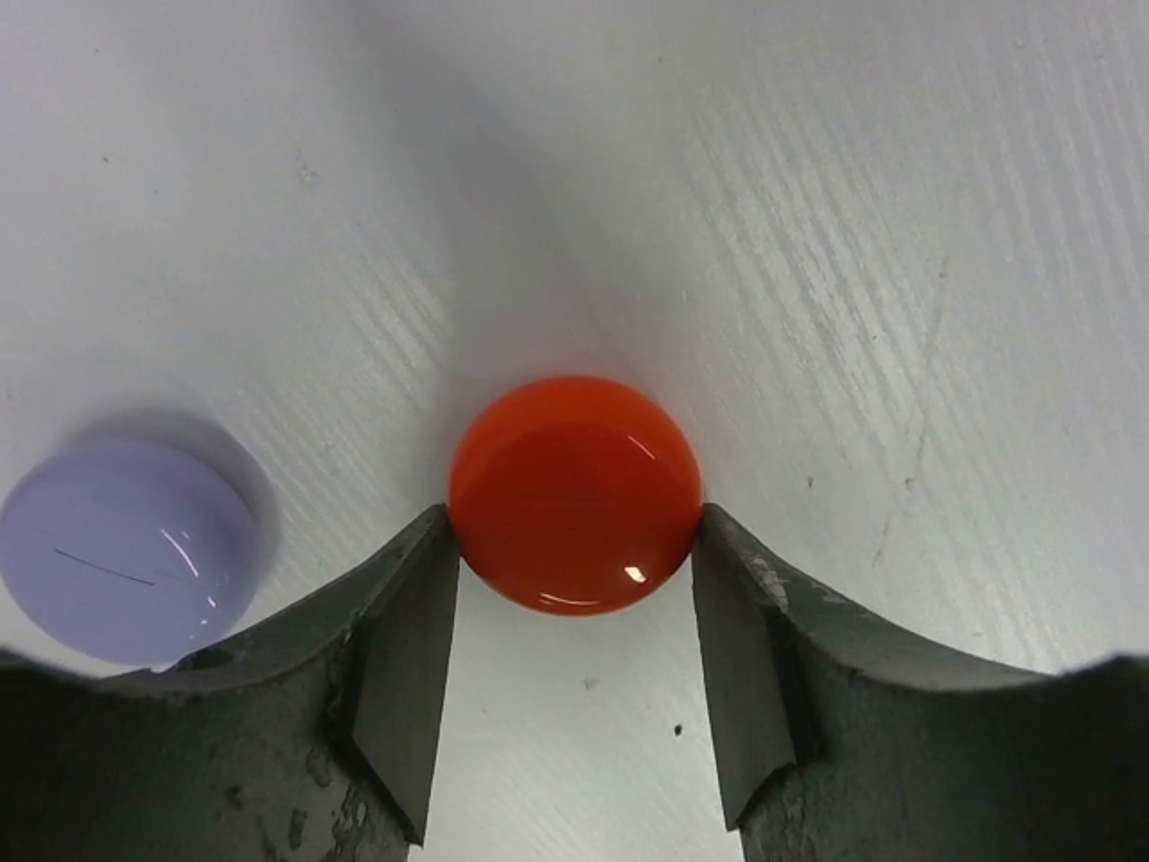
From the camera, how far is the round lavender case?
132 millimetres, roughly.
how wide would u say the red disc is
Looks like 47 millimetres.
